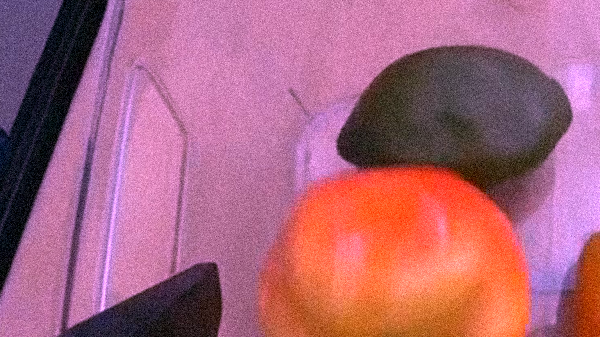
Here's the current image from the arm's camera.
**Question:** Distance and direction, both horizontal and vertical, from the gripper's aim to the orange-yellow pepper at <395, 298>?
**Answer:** Left by 0.1 centimetres, down by 0.7 centimetres

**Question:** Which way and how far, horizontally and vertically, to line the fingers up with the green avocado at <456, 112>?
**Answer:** Right by 2.1 centimetres, up by 2.3 centimetres

